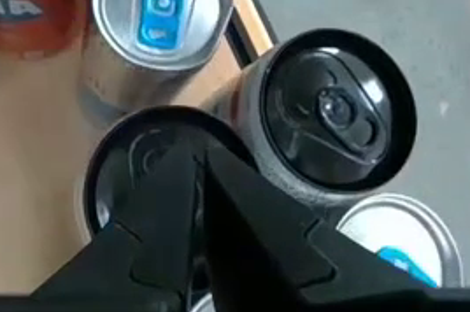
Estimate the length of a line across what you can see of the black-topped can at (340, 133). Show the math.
Physical size ≈ 5.4 cm
Edge pixels: (271, 51), (382, 182)
Size in pixels = √((382 - 271)² + (182 - 51)²) = 172 px
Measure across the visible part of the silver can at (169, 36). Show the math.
Physical size ≈ 4.5 cm
Edge pixels: (90, 23), (218, 44)
Size in pixels = √((218 - 90)² + (44 - 23)²) = 130 px
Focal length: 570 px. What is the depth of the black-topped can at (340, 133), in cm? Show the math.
Depth = focal length × physical size / size in pixels = 570 × 5.4 / 172 = 17.9 cm
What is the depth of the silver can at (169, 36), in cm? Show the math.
Depth = focal length × physical size / size in pixels = 570 × 4.5 / 130 = 19.7 cm
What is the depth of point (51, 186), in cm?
30.9
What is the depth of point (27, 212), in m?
0.304
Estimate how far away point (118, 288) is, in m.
0.059
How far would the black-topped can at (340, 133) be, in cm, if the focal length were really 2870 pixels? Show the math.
Depth = focal length × physical size / size in pixels = 2870 × 5.4 / 172 = 90.1 cm
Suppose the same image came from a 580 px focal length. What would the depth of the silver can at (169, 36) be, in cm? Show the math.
Depth = focal length × physical size / size in pixels = 580 × 4.5 / 130 = 20.1 cm
